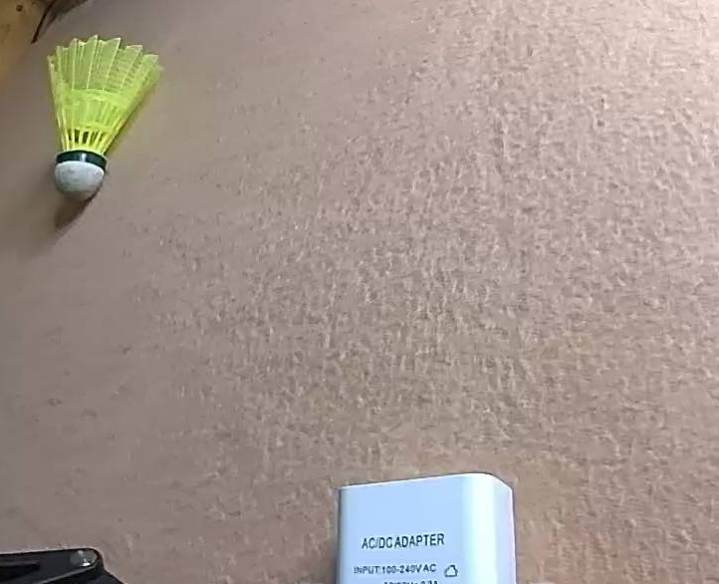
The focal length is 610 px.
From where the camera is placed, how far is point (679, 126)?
0.148 metres

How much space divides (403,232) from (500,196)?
2.9 centimetres

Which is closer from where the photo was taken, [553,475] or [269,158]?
[553,475]

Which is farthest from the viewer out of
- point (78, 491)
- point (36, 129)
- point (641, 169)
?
point (36, 129)

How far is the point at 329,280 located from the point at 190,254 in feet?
0.226

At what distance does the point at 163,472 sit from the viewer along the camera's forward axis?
0.181 metres

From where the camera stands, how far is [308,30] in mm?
260

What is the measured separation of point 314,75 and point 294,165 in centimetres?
4.9

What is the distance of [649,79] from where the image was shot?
0.160 m

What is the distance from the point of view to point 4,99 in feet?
1.733

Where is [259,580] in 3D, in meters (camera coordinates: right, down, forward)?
(-0.028, 0.074, 0.147)

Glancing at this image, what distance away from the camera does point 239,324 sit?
192 mm

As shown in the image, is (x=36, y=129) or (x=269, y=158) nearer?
(x=269, y=158)

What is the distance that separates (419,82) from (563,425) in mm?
130

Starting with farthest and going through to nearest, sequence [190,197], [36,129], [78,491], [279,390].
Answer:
[36,129] > [190,197] > [78,491] > [279,390]

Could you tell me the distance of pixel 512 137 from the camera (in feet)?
0.568

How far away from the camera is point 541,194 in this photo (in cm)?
15.8

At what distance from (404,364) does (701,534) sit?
0.271 feet

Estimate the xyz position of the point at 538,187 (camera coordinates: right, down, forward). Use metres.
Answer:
(0.047, -0.030, 0.160)

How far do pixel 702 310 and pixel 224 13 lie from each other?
11.68 inches

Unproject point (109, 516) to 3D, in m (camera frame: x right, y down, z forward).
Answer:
(-0.087, 0.071, 0.187)

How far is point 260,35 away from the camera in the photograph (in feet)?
0.920

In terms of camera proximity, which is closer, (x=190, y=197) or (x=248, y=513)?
(x=248, y=513)
